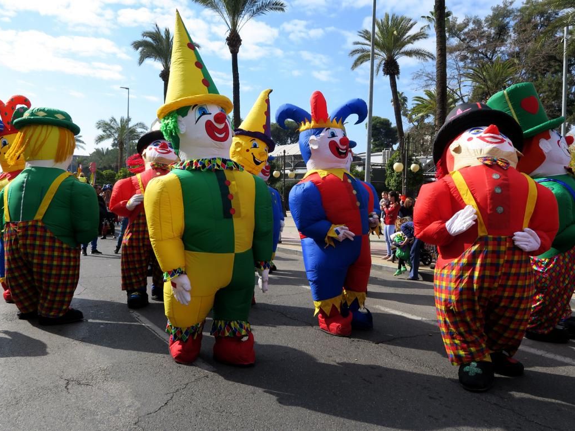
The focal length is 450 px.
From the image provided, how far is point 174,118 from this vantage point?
3.66 m

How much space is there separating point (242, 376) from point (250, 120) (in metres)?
3.33

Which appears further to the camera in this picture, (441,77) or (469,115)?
(441,77)

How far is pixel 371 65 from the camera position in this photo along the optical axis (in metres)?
13.9

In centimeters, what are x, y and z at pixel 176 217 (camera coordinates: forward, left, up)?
(333, 82, -1)

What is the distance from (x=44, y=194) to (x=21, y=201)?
0.24 metres

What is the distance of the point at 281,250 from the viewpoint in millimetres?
12450

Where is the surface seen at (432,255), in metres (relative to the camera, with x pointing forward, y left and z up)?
(9.42, -3.08, -0.85)

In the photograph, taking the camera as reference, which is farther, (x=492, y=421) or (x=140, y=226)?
(x=140, y=226)

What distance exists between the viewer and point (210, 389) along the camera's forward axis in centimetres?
322

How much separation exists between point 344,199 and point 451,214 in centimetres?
138

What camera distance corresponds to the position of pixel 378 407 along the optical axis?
9.72 feet

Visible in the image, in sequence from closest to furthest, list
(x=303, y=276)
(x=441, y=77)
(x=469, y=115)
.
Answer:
(x=469, y=115)
(x=303, y=276)
(x=441, y=77)

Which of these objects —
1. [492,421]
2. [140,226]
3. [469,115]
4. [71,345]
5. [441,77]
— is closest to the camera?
[492,421]

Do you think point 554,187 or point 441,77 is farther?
point 441,77

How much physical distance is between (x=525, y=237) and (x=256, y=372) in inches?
88.0

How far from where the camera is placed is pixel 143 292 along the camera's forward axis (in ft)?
18.6

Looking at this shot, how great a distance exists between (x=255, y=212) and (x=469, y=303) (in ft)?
5.77

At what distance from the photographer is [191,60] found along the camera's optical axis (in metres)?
3.77

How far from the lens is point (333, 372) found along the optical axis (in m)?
3.56

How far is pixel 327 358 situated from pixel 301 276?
14.6 ft

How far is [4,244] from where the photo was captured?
4817mm

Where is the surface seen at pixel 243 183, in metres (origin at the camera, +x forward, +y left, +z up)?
(3.61, 0.35, 0.25)
